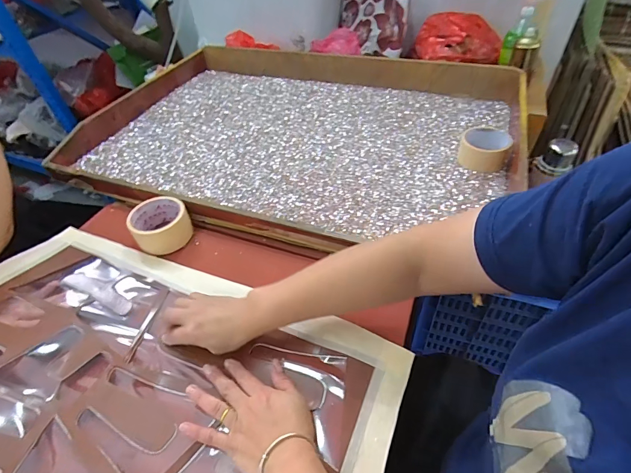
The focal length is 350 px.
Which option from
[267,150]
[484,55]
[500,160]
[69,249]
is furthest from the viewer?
[484,55]

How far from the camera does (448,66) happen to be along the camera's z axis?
82.7 cm

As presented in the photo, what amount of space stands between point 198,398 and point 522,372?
32.5 centimetres

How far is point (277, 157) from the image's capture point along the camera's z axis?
0.750 m

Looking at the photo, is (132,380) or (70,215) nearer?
(132,380)

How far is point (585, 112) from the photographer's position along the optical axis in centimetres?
128.6

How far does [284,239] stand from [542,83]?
3.594 feet

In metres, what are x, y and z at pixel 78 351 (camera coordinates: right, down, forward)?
(-0.306, 0.148, 0.454)

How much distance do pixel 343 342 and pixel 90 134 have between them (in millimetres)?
774

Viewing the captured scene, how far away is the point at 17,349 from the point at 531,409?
0.563m

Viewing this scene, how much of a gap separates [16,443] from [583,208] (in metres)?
0.585

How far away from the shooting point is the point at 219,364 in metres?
0.441

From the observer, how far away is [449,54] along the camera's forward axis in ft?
3.513

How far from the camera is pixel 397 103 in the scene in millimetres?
855

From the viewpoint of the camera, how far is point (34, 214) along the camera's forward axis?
79.6cm

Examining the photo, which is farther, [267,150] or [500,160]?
[267,150]

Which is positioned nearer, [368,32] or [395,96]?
[395,96]

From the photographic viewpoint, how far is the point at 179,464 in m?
0.377

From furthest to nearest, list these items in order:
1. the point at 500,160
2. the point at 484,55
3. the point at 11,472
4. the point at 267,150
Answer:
the point at 484,55, the point at 267,150, the point at 500,160, the point at 11,472

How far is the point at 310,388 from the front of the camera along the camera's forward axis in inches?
16.36

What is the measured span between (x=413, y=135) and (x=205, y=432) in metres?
0.665

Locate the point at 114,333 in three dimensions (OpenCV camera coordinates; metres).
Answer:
(-0.272, 0.131, 0.476)

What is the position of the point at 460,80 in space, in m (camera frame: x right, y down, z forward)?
(0.352, -0.377, 0.852)
